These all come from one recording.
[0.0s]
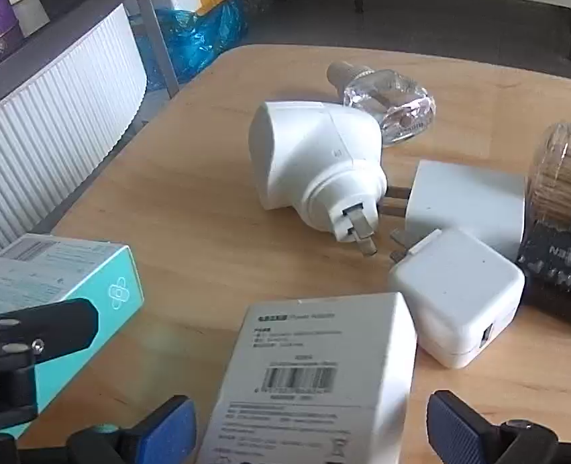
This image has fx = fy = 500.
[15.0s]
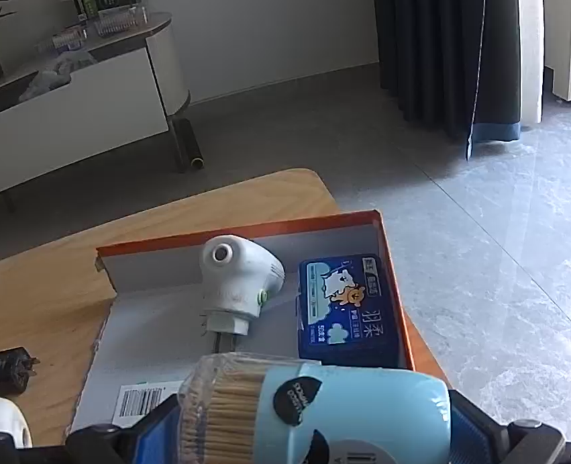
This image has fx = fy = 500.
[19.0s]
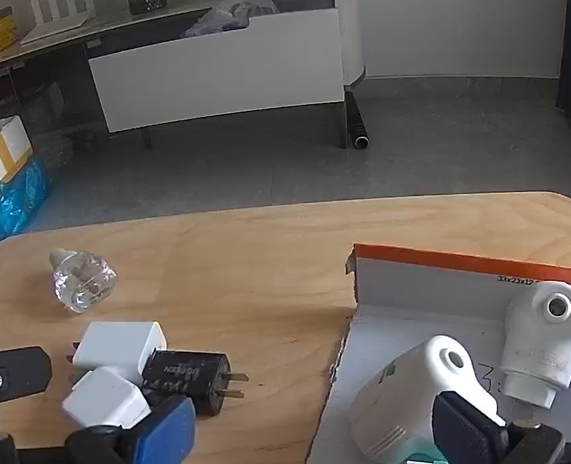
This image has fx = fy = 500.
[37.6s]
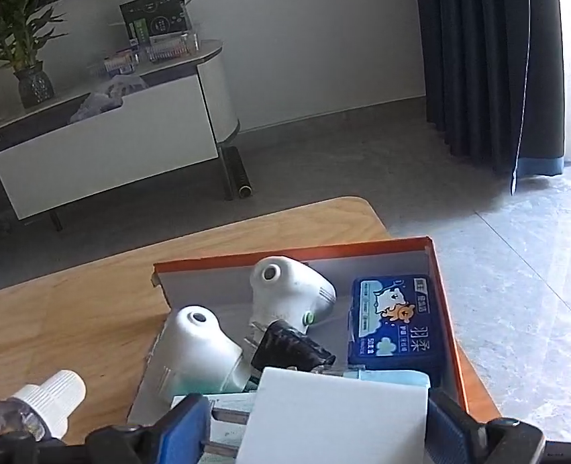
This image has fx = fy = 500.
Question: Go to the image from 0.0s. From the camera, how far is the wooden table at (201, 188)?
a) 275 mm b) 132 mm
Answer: a

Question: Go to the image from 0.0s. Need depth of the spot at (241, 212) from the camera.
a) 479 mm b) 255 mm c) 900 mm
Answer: b

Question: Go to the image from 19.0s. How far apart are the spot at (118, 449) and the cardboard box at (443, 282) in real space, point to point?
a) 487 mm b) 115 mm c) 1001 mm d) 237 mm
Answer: d

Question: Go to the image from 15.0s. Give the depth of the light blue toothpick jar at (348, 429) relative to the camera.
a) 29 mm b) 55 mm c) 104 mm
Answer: c

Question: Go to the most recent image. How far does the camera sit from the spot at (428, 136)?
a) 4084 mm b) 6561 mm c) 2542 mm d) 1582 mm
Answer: d

